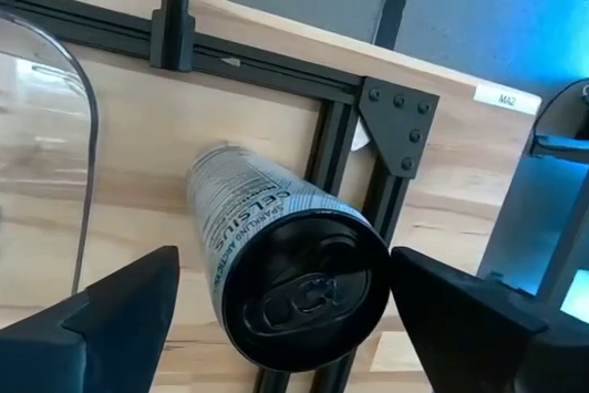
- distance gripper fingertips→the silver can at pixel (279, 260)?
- 0.8 centimeters
